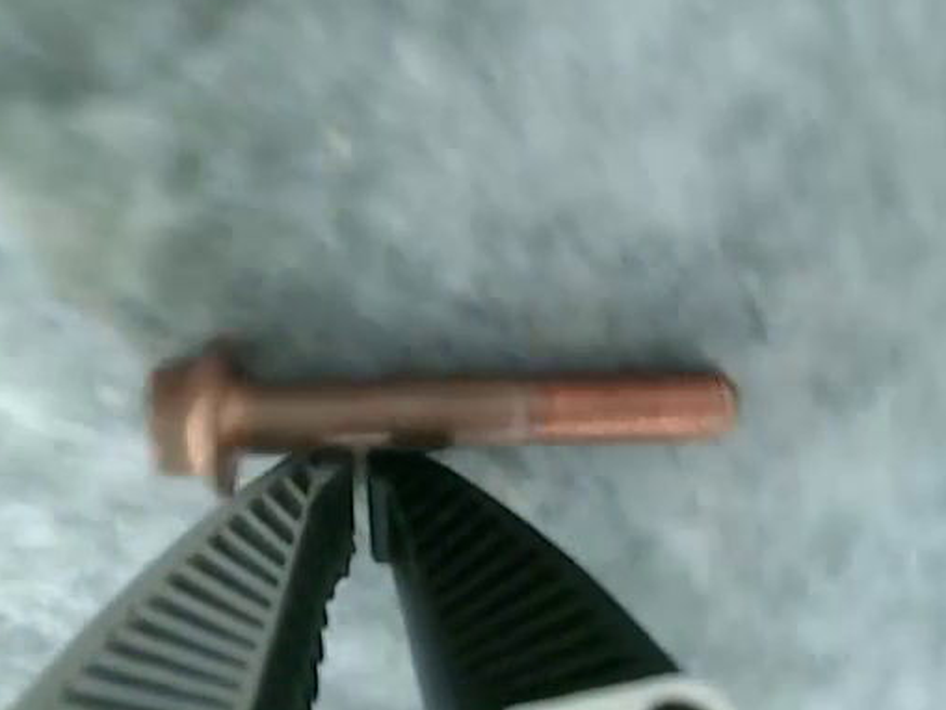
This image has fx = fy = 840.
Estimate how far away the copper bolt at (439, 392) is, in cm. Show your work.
Physical span: about 7.3 cm
Edge pixels: (150, 425), (650, 368)
Span in the image = sqrt((650 - 150)^2 + (425 - 368)^2) = 503 px
Depth = focal length * physical span / span in the image = 840 * 7.3 / 503 = 12.2 cm
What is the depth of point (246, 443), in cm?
11.8
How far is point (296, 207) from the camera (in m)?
0.114
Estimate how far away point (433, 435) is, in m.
0.120
